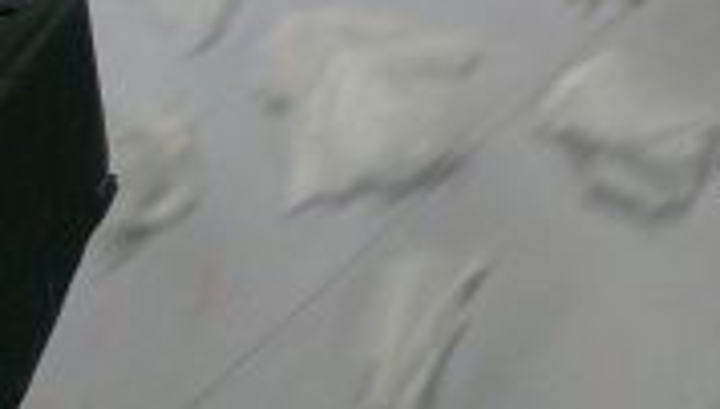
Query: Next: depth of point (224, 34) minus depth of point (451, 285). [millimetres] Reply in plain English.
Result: That's about 44 millimetres.
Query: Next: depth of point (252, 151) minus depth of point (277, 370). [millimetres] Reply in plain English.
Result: That's about 31 millimetres.
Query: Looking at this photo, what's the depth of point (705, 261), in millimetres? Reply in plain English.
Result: Point (705, 261) sits about 210 millimetres away.
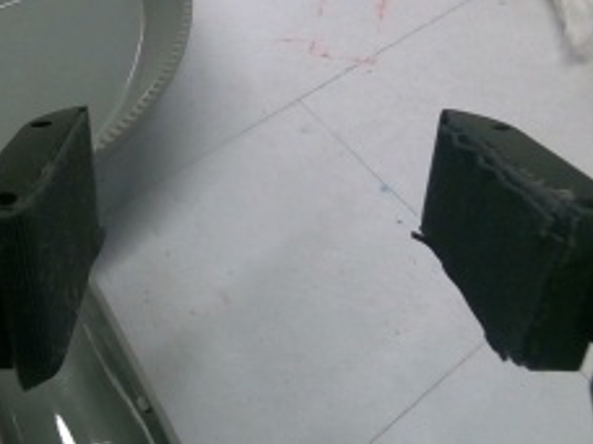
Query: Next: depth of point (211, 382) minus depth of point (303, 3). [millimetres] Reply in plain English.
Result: That's about -72 millimetres.
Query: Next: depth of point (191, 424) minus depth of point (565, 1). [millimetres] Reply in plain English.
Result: That's about -88 millimetres.
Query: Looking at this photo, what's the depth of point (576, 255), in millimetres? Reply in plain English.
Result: Point (576, 255) sits about 79 millimetres away.
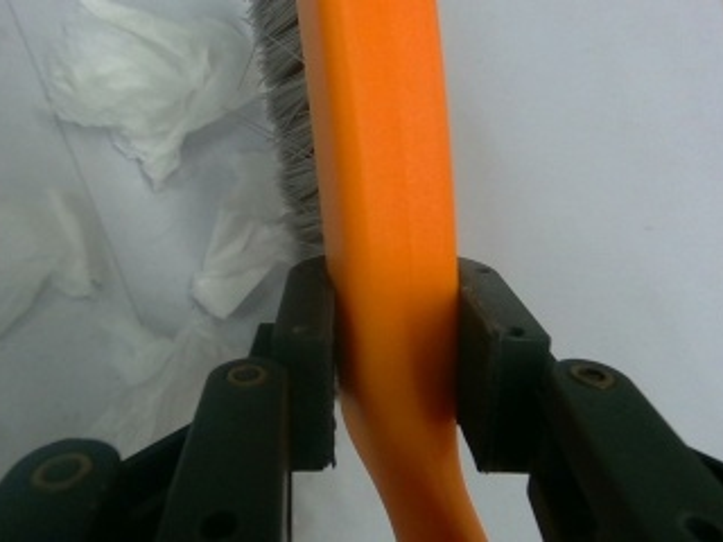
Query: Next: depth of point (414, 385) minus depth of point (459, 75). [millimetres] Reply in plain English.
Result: That's about -104 millimetres.
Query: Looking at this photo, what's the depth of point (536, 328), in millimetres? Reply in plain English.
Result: Point (536, 328) sits about 77 millimetres away.
